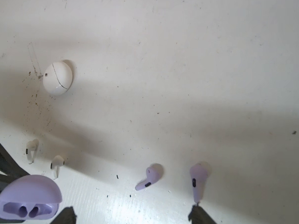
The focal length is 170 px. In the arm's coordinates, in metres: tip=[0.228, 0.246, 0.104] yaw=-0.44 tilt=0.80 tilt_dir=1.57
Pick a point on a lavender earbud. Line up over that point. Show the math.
Lavender earbud: at (198, 180)
Going straight down, the gripper lands at: (165, 191)
Gap right in the image ≈ 0.034 m
Gap up in the image ≈ 0.013 m
Image right, in the arm's axes = (cos(yaw), sin(yaw)) = (cos(-0.44), sin(-0.44)) = (0.905, -0.426)
Image up, in the arm's axes = (-sin(yaw), cos(yaw)) = (0.426, 0.905)
Move = gap right * image right + gap up * image up = 0.034 * (0.905, -0.426) + 0.013 * (0.426, 0.905) = (0.036, -0.003) m
New position = tip + move = (0.228, 0.246) + (0.036, -0.003) = (0.264, 0.243) m
Length of the move = sqrt(0.036^2 + (-0.003)^2) = 0.036 m
Lined up to begin with (within 0.02 m)? 0.036 >= 0.02, so no
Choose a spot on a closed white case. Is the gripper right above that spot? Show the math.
Closed white case: at (57, 77)
Going straight down, the gripper lands at: (165, 191)
Gap right in the image ≈ -0.146 m
Gap up in the image ≈ 0.143 m
Image right, in the arm's axes = (cos(yaw), sin(yaw)) = (cos(-0.44), sin(-0.44)) = (0.905, -0.426)
Image up, in the arm's axes = (-sin(yaw), cos(yaw)) = (0.426, 0.905)
Move = gap right * image right + gap up * image up = -0.146 * (0.905, -0.426) + 0.143 * (0.426, 0.905) = (-0.071, 0.192) m
New position = tip + move = (0.228, 0.246) + (-0.071, 0.192) = (0.157, 0.438) m
Length of the move = sqrt((-0.071)^2 + 0.192^2) = 0.205 m
Lined up (within 0.02 m)? 0.205 >= 0.02, so no
